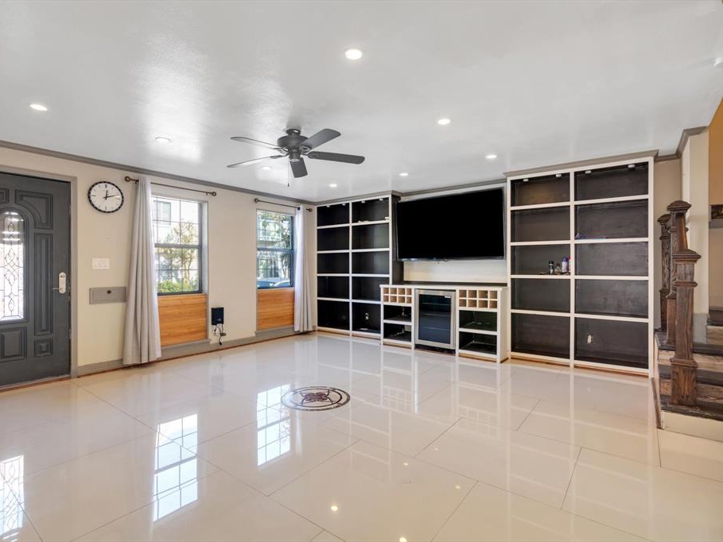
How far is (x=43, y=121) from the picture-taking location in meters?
3.43

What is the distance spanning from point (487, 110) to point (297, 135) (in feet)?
5.65

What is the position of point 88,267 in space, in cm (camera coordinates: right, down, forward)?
(-341, -5, 464)

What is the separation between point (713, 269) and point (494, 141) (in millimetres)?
2723

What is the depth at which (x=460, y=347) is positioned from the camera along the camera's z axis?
5.75 meters

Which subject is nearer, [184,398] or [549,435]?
[549,435]

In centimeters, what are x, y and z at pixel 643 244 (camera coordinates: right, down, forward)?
(356, -34, 488)

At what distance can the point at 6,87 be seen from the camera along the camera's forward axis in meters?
2.76

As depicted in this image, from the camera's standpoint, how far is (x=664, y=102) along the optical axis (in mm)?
3229

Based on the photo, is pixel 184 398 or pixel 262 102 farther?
pixel 184 398

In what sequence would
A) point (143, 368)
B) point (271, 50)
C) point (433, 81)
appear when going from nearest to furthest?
point (271, 50) → point (433, 81) → point (143, 368)

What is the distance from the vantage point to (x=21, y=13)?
1993 mm

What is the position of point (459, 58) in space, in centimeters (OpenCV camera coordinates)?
(64, -140, 251)

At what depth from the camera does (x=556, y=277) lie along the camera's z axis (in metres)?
5.19

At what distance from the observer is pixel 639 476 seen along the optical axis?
244 centimetres

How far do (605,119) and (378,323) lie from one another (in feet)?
16.1

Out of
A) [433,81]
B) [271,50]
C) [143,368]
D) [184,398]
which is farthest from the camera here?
[143,368]

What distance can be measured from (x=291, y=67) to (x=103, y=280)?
3.90 m

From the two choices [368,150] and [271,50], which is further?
[368,150]

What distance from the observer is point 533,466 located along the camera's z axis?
2.54 meters

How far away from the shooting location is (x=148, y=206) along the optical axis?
16.6 ft

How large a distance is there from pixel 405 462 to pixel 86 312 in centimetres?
432

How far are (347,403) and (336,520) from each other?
67.0 inches
